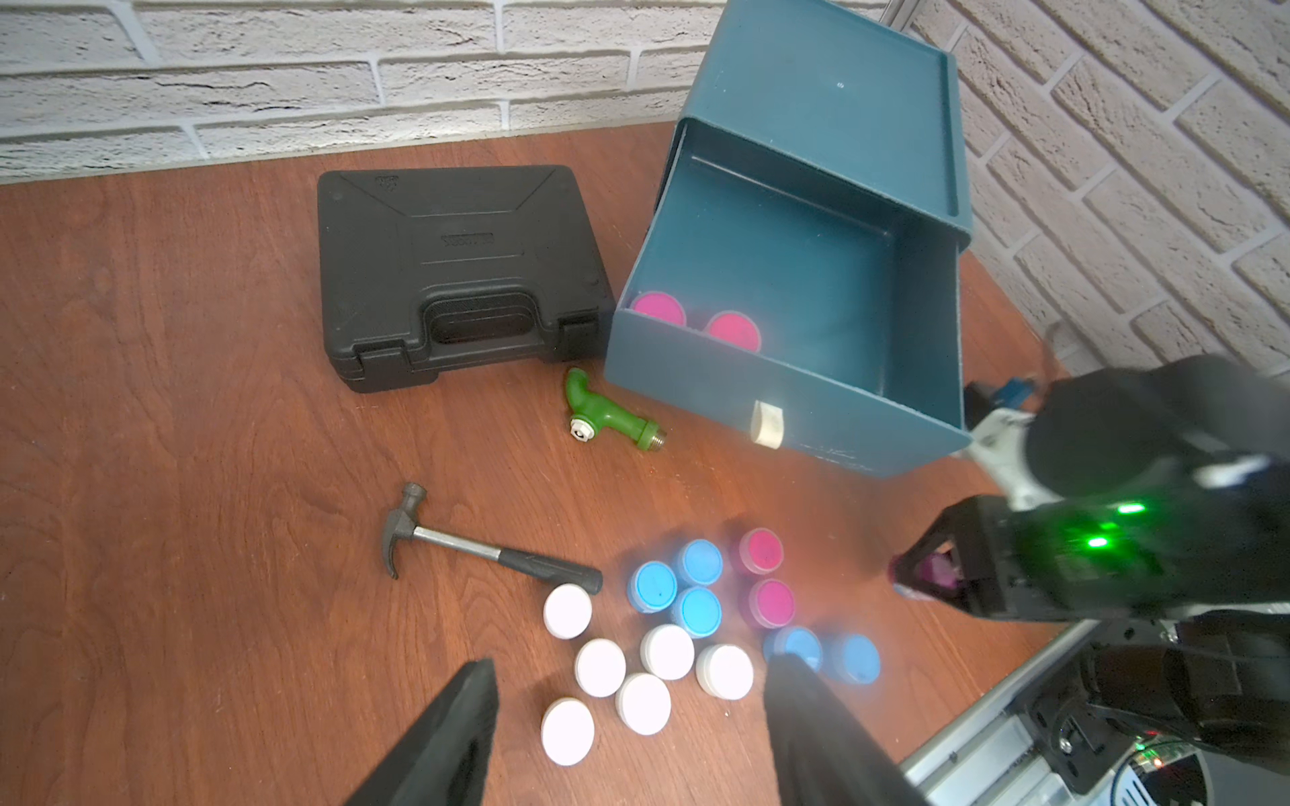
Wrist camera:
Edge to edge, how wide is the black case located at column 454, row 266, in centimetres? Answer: 22.8 cm
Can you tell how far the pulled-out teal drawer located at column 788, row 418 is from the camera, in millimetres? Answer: 241 mm
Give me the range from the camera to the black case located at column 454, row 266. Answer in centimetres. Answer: 38.6 cm
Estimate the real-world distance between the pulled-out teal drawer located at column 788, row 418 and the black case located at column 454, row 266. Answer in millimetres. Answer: 302 mm
